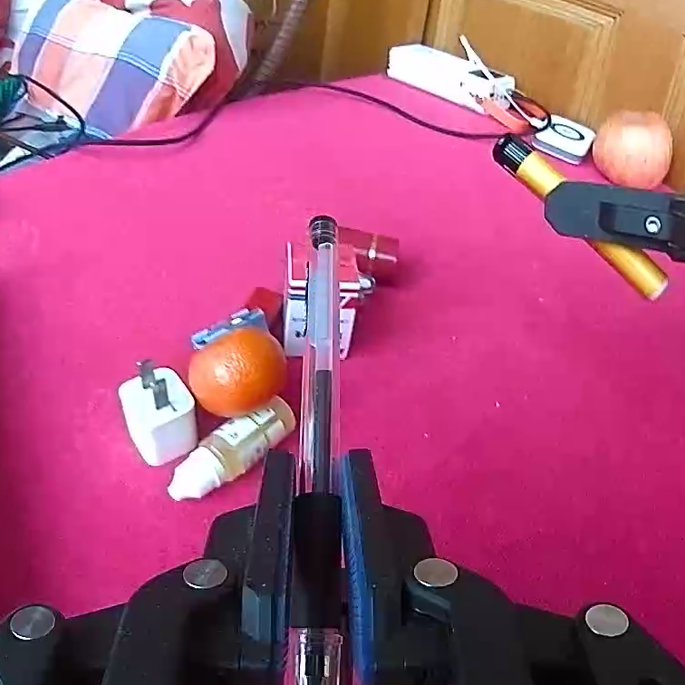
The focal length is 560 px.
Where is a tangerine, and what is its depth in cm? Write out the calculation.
Pixel: (237, 371)
Edges: (194, 396), (282, 349)
Span in pixels = sqrt((282 - 194)**2 + (396 - 349)**2) = 100 px
Actual span ~ 4.0 cm
Depth = focal length * actual span / span in pixels = 560 * 4.0 / 100 = 22.4 cm
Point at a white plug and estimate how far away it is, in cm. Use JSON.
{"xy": [157, 417], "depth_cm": 21.4}
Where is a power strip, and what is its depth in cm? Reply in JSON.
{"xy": [447, 77], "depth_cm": 59.3}
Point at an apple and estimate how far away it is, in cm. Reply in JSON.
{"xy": [632, 149], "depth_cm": 45.0}
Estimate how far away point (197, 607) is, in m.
0.073
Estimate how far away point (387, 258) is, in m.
0.314
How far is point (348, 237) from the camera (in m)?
0.321
